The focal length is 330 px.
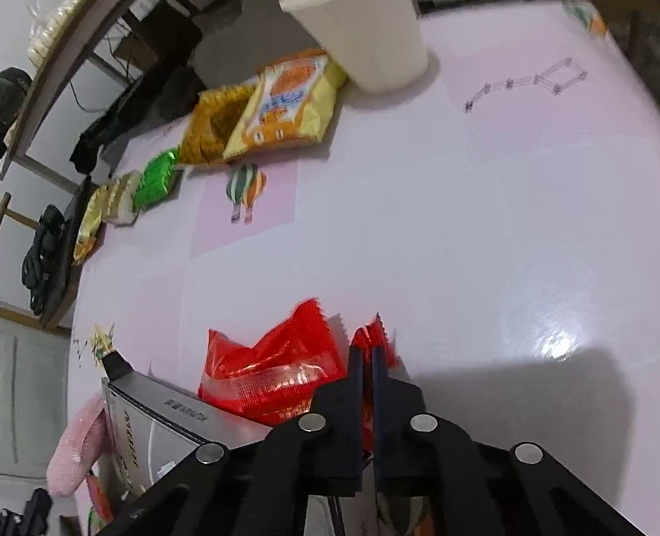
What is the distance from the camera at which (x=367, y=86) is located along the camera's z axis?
0.20 metres

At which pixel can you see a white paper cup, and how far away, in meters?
[363,19], 0.153 meters

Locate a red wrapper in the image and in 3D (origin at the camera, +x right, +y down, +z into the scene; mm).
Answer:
[276,370], at (-23, 43, 135)

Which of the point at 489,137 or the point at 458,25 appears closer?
the point at 489,137

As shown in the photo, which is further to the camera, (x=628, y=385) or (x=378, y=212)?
(x=378, y=212)

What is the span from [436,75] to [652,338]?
19.2 centimetres

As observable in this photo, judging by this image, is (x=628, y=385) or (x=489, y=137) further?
(x=489, y=137)

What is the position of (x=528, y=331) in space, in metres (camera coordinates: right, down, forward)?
(0.076, 0.025, 0.111)

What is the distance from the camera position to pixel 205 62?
2.566 ft

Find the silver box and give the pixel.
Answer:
(157, 424)

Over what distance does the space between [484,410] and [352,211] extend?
11.7 cm

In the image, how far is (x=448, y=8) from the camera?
0.21m

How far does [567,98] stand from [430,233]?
0.12 m

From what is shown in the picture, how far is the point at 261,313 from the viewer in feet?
0.60

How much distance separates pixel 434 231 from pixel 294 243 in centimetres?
8.0

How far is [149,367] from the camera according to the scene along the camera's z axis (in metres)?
0.23

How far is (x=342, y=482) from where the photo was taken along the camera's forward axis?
0.210 ft

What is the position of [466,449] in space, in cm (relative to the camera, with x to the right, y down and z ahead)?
(3.1, 4.2, 6.4)

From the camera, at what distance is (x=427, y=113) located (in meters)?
0.17

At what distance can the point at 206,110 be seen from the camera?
10.23 inches
